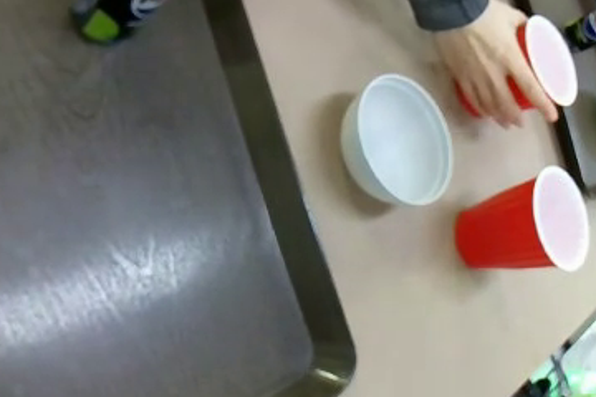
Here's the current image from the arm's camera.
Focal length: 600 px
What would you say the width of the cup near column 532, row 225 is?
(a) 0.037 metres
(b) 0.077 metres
(b)
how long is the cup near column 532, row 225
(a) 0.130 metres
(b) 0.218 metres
(a)
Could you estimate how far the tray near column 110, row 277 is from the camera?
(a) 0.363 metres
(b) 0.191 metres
(a)
